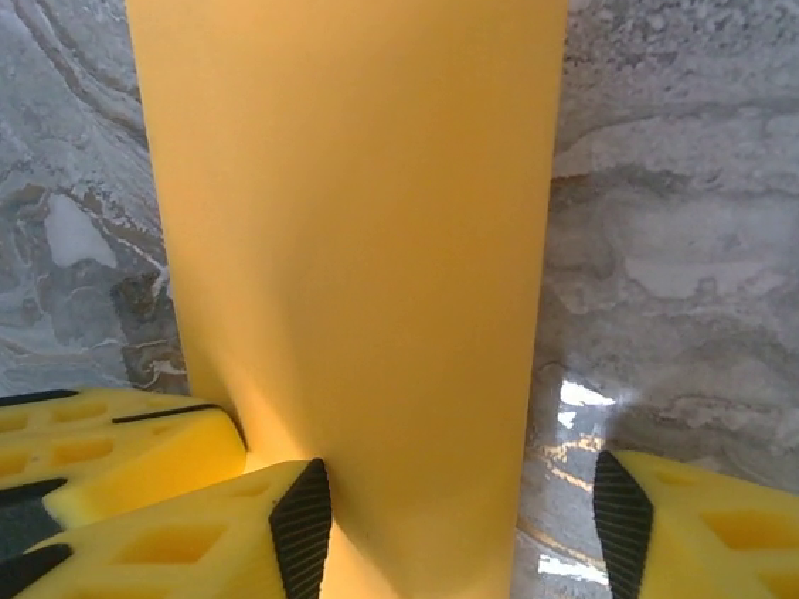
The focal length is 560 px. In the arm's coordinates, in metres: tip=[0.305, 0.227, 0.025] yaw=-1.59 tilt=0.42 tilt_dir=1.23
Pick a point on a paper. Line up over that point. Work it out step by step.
Paper: at (354, 214)
Spot straight below the gripper: (462, 479)
Error right in the picture ≈ -0.015 m
Error up in the picture ≈ 0.046 m
Picture right, in the arm's axes = (cos(yaw), sin(yaw)) = (cos(-1.59), sin(-1.59)) = (-0.019, -1.000)
Picture up, in the arm's axes = (-sin(yaw), cos(yaw)) = (1.000, -0.019)
Move = error right * picture right + error up * picture up = -0.015 * (-0.019, -1.000) + 0.046 * (1.000, -0.019) = (0.046, 0.014) m
New position = tip + move = (0.305, 0.227) + (0.046, 0.014) = (0.351, 0.241) m
Distance to move = sqrt(0.046^2 + 0.014^2) = 0.048 m
Lined up to begin with (within 0.02 m)? 0.048 >= 0.02, so no
